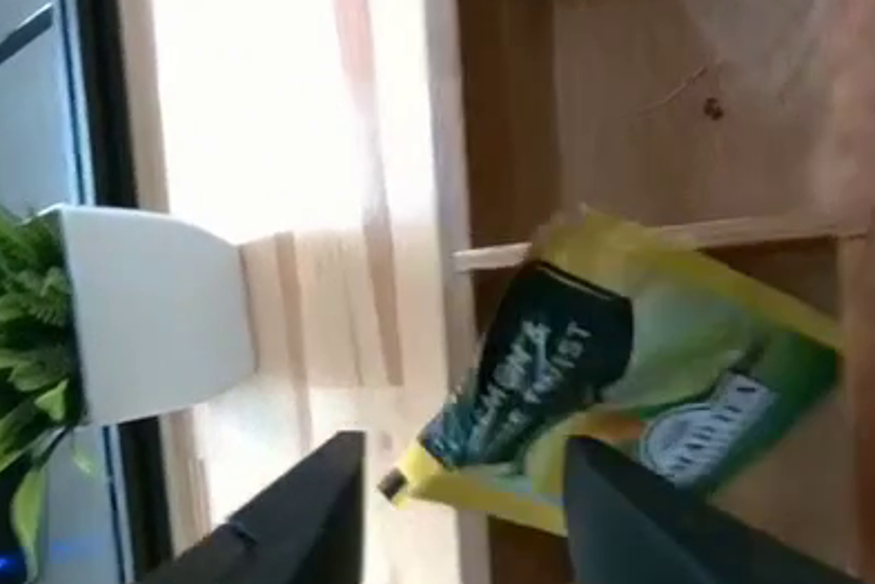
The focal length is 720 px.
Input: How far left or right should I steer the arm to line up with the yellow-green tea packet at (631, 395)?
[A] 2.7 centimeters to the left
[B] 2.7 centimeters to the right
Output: B
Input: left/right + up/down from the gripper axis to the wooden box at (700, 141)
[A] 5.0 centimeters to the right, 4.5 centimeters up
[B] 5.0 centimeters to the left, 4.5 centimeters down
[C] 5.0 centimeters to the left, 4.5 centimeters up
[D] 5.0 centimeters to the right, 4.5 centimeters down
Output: A
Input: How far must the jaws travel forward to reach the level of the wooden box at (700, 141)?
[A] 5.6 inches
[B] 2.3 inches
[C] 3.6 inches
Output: B
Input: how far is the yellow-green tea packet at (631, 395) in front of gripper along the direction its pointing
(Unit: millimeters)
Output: 17 millimeters.
